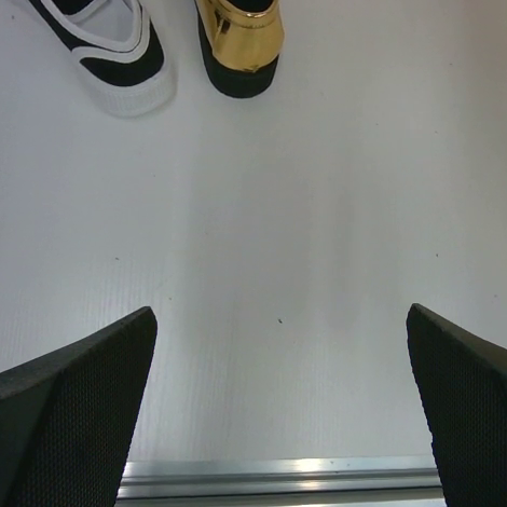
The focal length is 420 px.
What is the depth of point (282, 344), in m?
0.407
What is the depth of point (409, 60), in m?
0.471
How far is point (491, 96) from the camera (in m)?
0.490
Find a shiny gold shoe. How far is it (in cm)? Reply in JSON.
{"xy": [241, 31], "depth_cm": 34.7}
